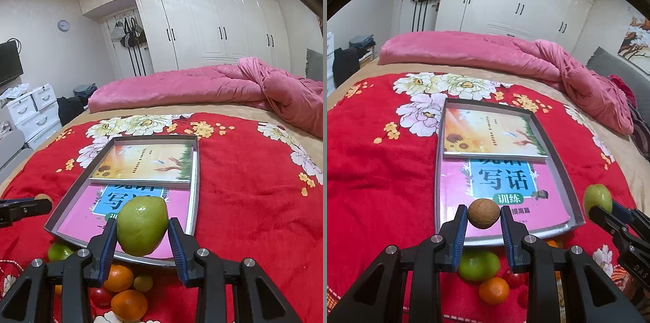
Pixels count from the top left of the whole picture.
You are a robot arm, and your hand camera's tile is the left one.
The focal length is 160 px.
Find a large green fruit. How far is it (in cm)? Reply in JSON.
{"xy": [142, 224], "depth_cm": 10.4}
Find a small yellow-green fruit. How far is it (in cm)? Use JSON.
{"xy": [143, 283], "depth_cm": 16.0}
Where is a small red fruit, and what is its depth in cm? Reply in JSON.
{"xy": [101, 297], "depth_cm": 15.0}
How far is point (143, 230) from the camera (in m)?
0.10
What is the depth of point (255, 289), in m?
0.04
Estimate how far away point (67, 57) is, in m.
1.64
